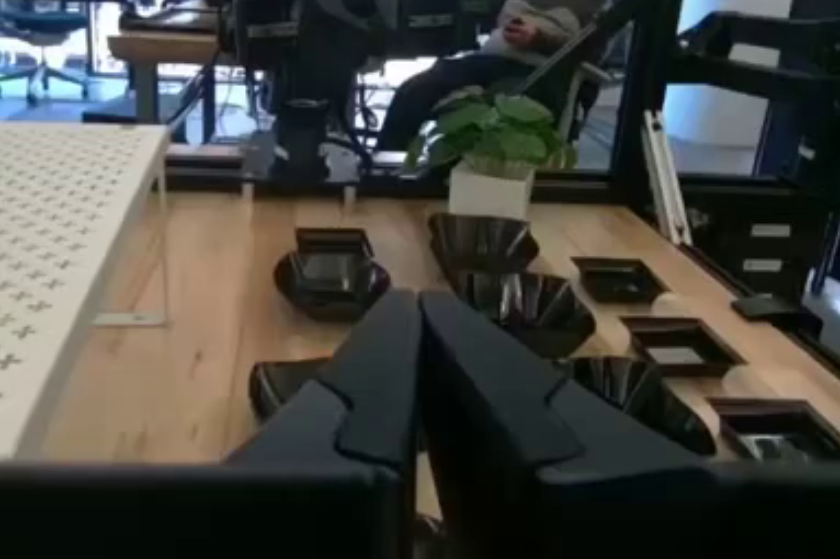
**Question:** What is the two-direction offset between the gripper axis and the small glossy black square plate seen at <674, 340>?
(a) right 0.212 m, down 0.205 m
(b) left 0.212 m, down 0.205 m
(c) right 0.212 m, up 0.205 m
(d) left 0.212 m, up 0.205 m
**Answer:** (a) right 0.212 m, down 0.205 m

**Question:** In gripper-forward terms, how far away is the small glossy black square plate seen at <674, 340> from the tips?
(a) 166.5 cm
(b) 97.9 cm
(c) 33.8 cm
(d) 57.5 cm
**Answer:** (c) 33.8 cm

